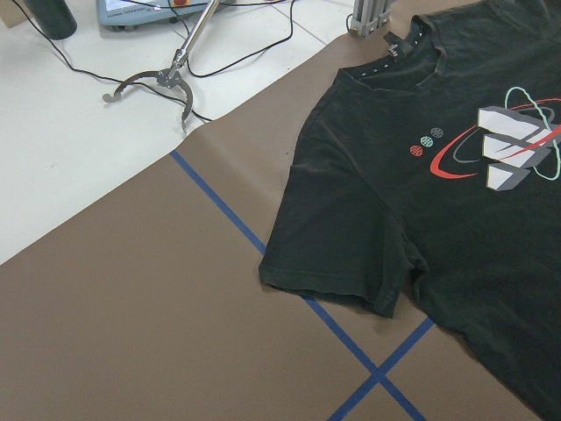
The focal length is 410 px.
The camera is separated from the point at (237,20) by 0.875 m.
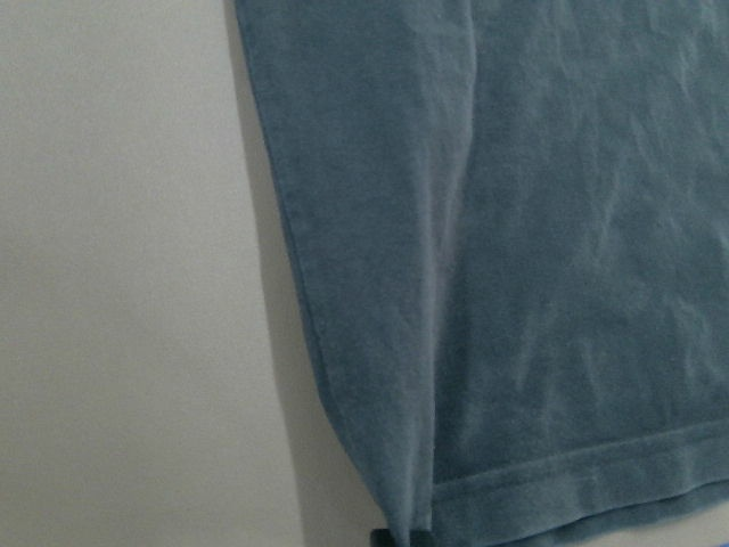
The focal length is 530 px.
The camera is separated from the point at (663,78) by 0.240 m.
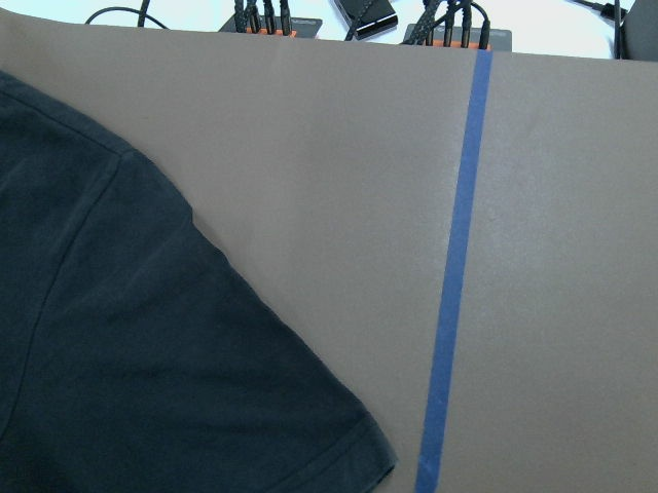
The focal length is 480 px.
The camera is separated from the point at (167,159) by 0.307 m.
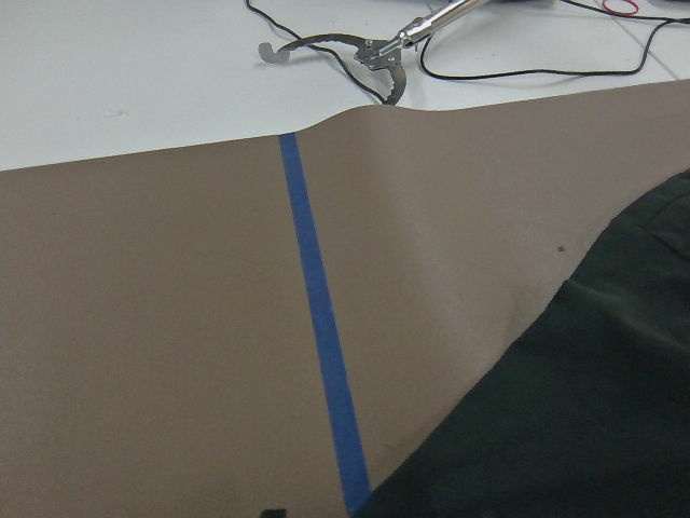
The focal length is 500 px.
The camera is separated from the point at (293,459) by 0.186 m.
